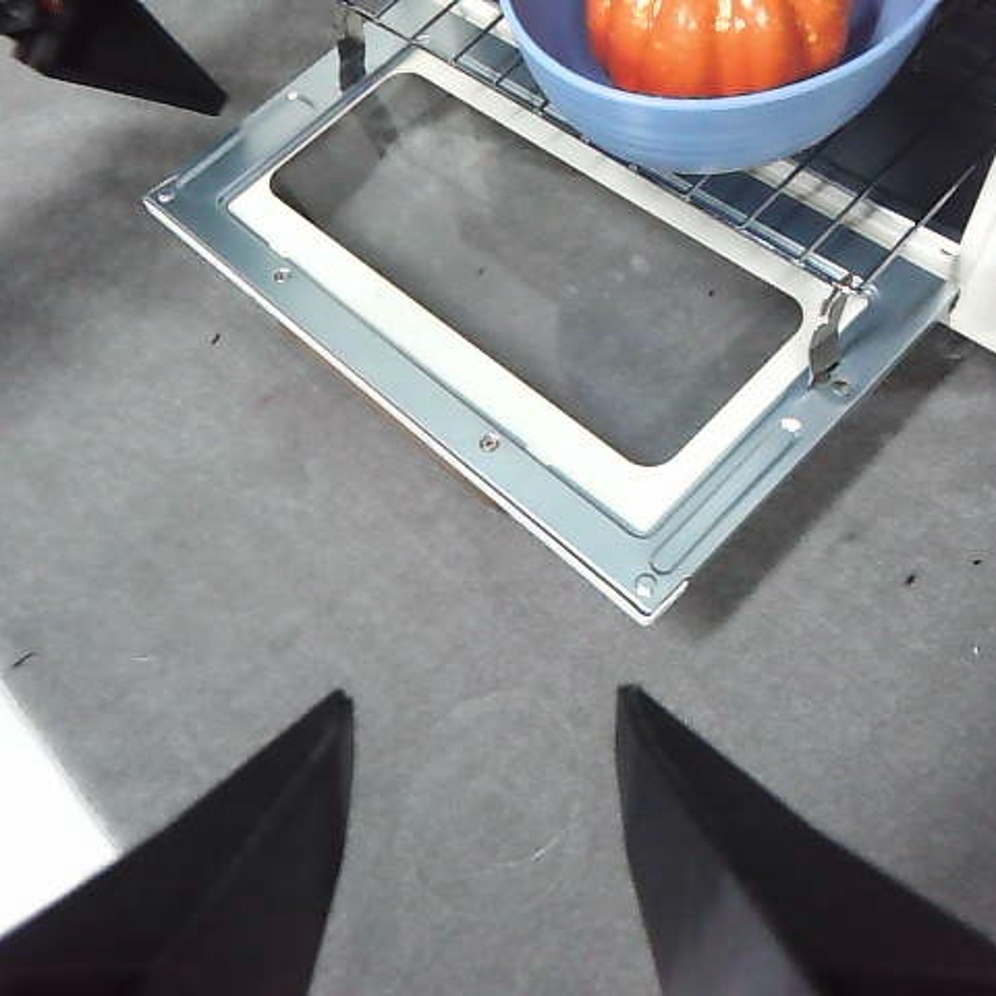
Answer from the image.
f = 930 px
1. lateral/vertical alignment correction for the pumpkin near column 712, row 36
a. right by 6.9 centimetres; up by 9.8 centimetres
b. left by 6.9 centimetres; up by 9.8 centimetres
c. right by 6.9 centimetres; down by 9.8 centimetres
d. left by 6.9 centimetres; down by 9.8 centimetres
a
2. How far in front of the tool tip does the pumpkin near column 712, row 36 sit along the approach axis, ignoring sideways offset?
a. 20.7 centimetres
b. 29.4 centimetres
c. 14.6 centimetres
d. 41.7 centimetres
a
